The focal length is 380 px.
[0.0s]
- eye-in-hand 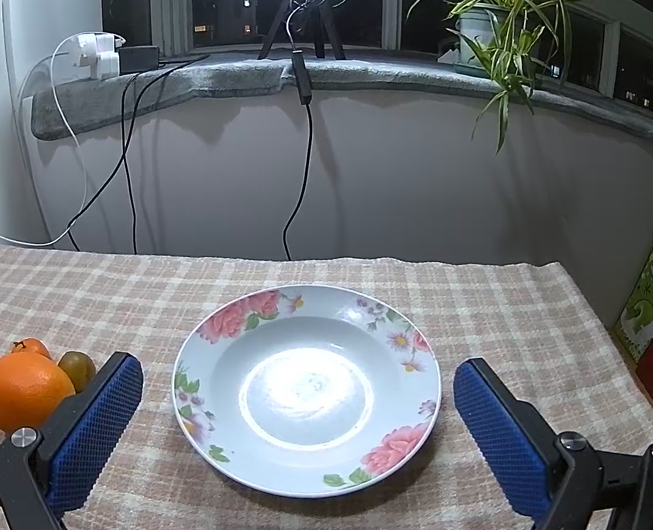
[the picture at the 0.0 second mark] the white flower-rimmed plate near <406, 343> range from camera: 11 inches.
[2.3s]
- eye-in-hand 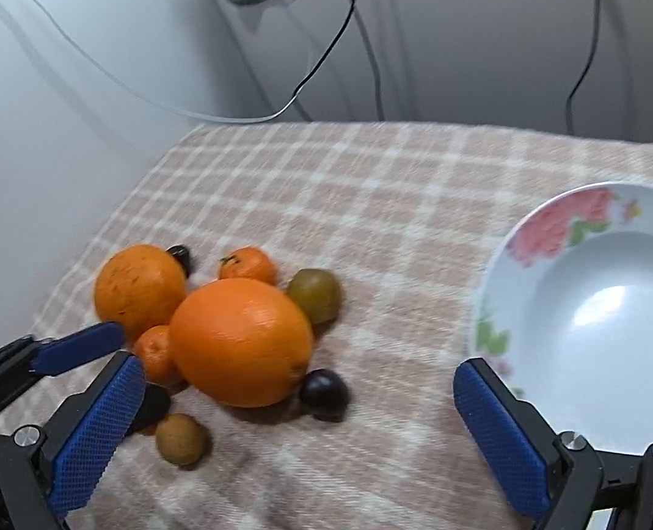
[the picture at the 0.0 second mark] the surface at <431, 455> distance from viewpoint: 9 inches.
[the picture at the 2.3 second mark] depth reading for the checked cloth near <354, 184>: 11 inches.
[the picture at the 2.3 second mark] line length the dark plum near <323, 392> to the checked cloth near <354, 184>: 7 inches.
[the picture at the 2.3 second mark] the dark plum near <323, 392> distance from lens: 7 inches.
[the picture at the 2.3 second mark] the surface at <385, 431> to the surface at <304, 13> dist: 19 inches.
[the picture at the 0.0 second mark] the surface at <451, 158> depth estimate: 19 inches.
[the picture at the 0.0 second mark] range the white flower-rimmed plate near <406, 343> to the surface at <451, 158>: 13 inches.
